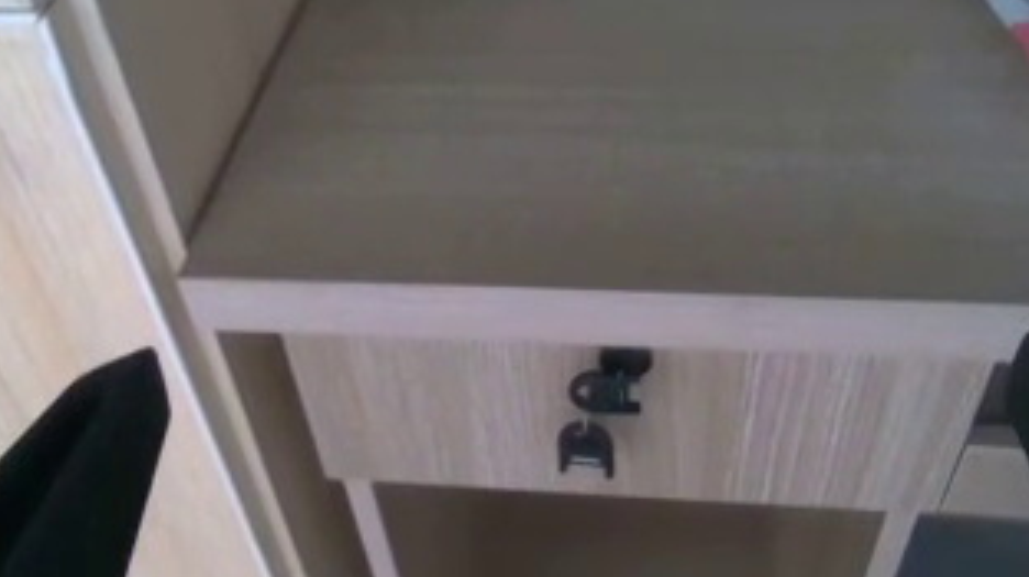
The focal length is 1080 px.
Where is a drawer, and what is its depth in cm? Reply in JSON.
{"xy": [770, 426], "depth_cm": 44.1}
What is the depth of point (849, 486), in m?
0.466
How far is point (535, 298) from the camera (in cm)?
38.4
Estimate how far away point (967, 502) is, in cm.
47.7
